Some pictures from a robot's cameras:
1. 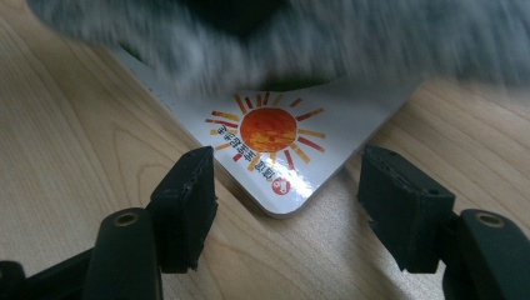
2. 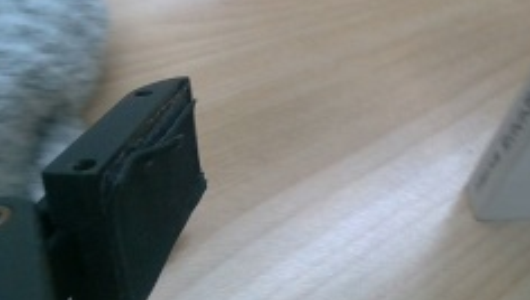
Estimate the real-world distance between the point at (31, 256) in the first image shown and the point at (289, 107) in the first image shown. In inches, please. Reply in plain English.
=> About 4.7 inches, straight-line.
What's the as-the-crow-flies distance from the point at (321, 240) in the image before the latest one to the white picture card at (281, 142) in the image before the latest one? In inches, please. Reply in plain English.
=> It's about 1.6 inches.
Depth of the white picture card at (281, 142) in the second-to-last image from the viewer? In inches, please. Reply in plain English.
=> Around 4.3 inches.
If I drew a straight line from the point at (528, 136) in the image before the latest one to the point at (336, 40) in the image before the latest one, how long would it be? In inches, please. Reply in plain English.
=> They're about 4.0 inches apart.
